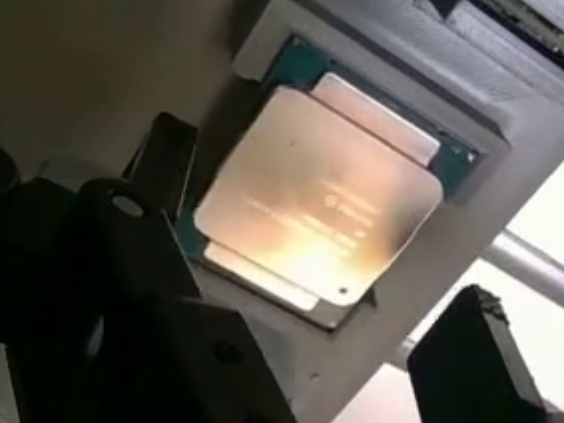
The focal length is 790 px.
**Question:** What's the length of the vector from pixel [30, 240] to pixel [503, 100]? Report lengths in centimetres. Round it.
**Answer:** 11 centimetres.

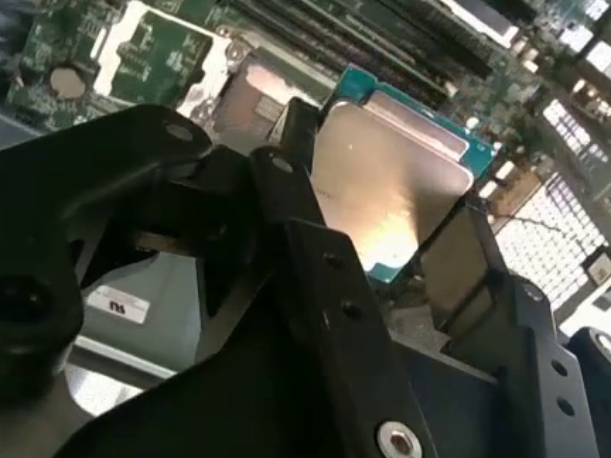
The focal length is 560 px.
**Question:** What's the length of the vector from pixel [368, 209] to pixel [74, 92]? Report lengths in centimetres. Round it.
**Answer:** 27 centimetres.

